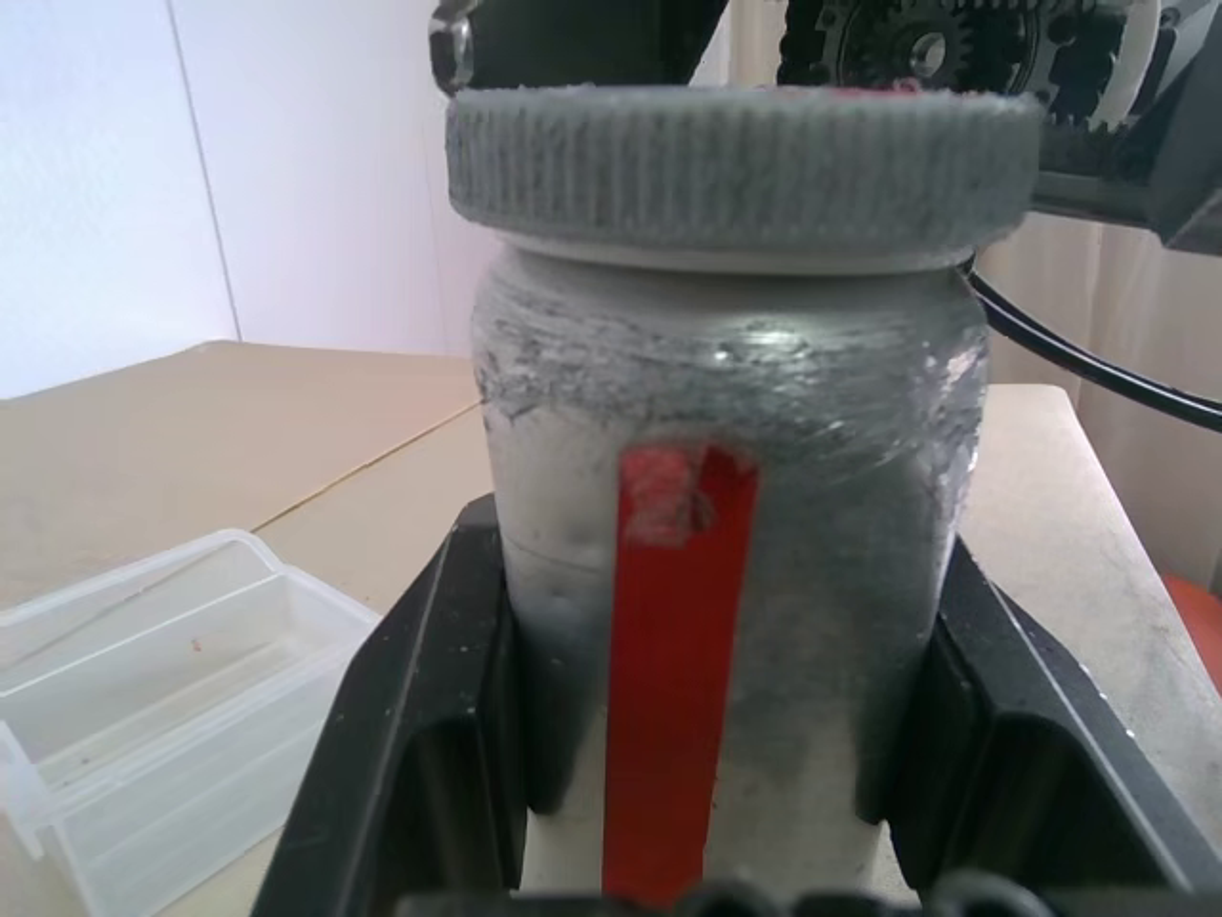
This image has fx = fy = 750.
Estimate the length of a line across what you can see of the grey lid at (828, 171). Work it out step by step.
Real span ~ 4.5 cm
Edges: (448, 165), (1034, 175)
Apparent span = sqrt((1034 - 448)**2 + (175 - 165)**2) = 586 px
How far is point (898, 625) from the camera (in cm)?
6.2
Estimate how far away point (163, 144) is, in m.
0.761
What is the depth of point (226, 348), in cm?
80.8
